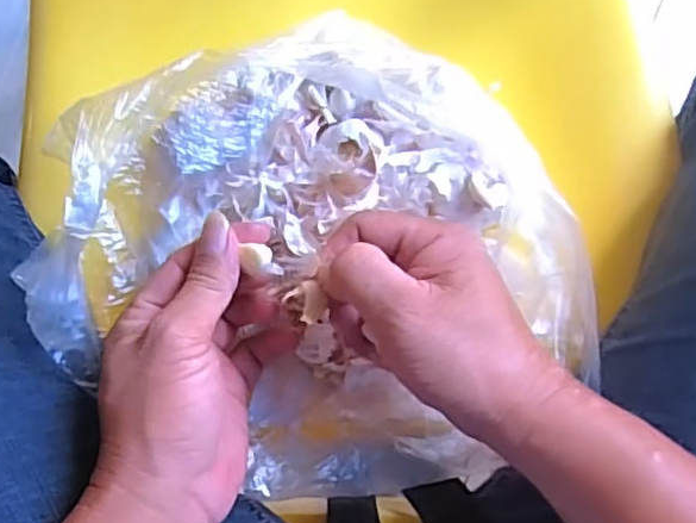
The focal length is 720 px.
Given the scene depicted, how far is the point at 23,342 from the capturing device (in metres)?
0.338

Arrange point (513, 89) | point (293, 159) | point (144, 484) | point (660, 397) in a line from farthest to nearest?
point (513, 89), point (293, 159), point (660, 397), point (144, 484)

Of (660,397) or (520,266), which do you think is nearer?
(660,397)

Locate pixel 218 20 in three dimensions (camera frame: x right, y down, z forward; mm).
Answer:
(-79, -145, 424)

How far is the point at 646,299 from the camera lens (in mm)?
384

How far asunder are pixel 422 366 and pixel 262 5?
0.247 m

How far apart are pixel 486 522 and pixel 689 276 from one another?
156mm

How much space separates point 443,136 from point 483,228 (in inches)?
2.19

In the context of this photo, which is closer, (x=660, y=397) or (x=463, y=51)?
(x=660, y=397)

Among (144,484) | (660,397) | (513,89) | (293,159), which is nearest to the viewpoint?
(144,484)

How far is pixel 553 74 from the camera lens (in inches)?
16.92

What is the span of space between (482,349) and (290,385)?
0.435ft

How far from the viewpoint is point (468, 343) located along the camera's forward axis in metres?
0.297

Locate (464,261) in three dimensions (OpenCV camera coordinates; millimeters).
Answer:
(48, 0, 312)

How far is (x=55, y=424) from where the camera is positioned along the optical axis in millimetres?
329

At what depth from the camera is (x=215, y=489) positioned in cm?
30.7

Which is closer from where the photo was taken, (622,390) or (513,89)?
(622,390)

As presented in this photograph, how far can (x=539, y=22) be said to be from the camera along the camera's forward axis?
1.400 feet

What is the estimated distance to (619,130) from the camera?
427mm

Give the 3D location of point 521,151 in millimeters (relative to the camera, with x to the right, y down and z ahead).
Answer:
(94, -61, 412)

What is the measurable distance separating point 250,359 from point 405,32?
0.706 ft

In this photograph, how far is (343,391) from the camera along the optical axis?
1.315ft

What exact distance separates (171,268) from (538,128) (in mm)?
233
